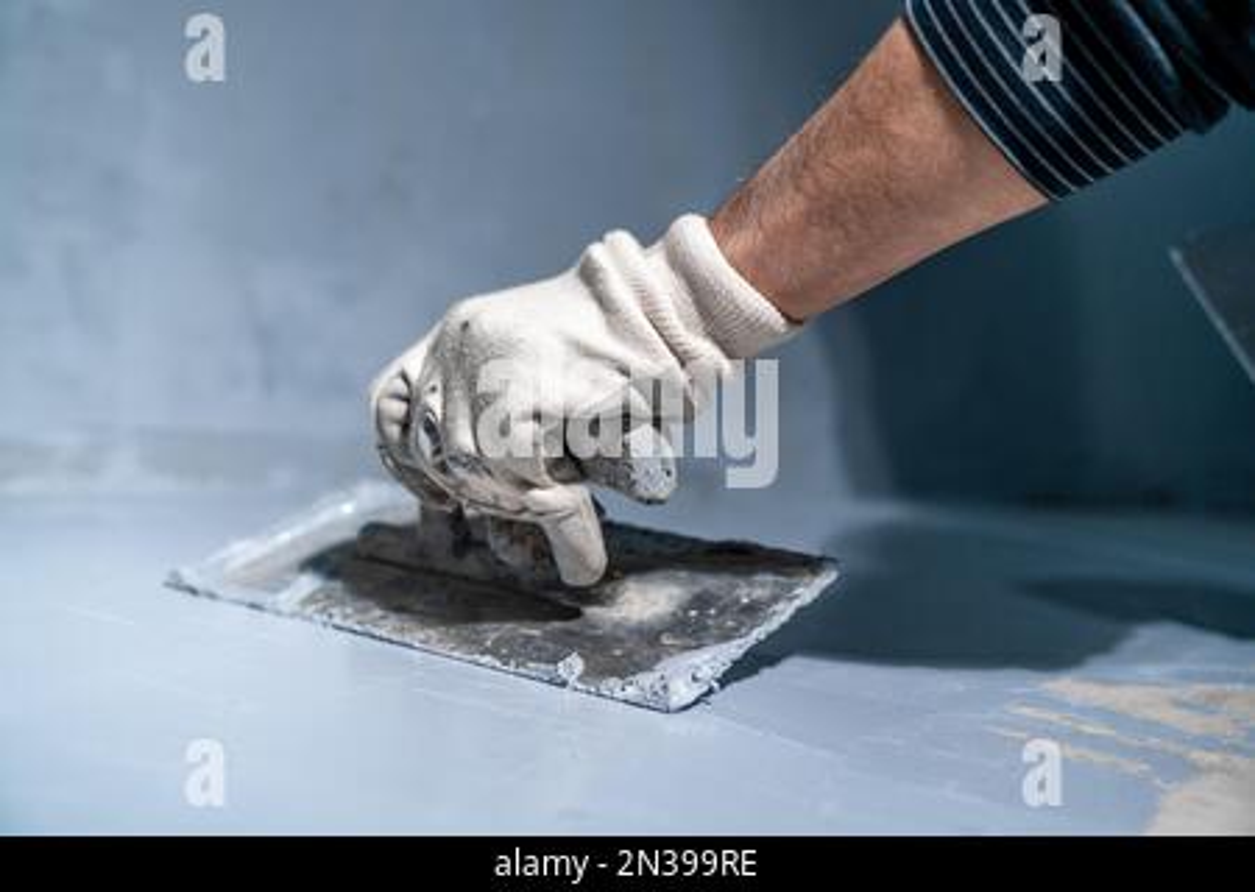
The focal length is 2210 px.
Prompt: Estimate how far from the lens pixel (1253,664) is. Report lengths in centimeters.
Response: 101 centimeters

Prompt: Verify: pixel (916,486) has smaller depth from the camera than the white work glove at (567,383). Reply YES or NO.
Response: NO

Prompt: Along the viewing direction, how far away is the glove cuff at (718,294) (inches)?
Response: 38 inches

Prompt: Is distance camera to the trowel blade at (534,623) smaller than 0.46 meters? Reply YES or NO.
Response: NO

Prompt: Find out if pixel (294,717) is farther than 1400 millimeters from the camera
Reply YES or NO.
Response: NO

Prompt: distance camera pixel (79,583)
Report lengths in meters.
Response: 1.08 meters

